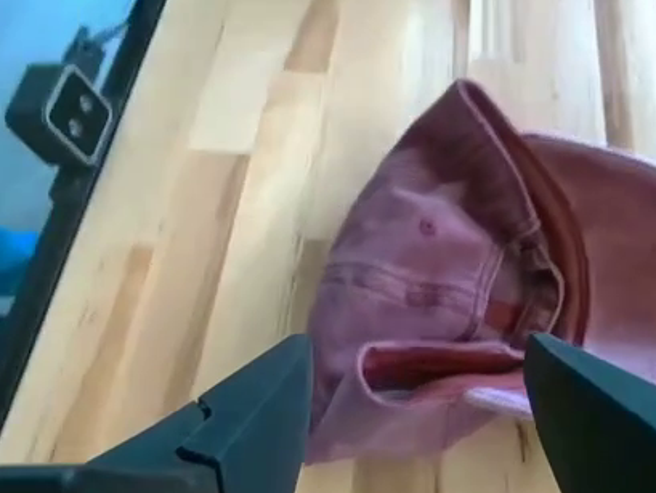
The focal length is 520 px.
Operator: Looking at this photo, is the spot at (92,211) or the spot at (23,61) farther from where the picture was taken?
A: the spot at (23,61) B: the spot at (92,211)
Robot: A
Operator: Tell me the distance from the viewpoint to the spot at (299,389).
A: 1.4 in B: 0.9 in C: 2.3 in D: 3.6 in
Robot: D
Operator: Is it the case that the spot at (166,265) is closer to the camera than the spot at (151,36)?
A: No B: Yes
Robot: B
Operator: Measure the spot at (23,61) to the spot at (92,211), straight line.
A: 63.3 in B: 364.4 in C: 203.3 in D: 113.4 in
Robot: A
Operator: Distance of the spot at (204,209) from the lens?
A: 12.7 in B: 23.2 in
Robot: A
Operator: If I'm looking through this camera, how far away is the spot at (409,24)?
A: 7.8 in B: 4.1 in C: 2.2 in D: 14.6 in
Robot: D
